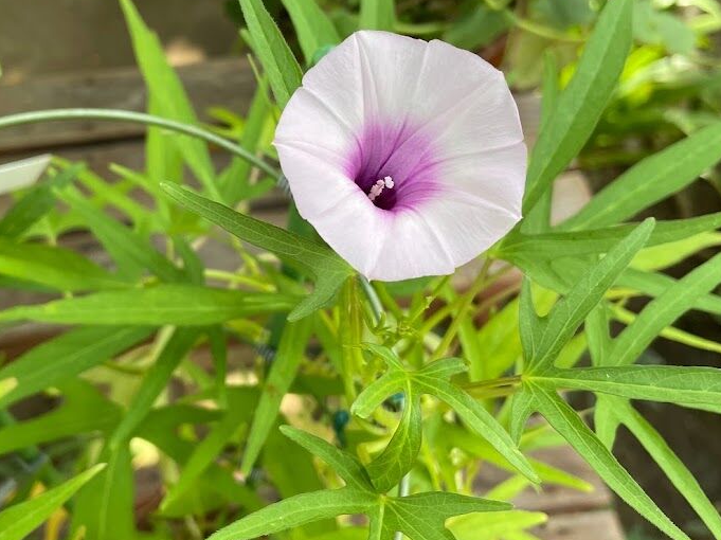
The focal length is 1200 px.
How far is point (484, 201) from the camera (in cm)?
31.7
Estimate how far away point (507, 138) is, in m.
0.318
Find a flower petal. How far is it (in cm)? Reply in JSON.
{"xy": [411, 145], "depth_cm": 33.1}
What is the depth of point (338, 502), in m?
0.350
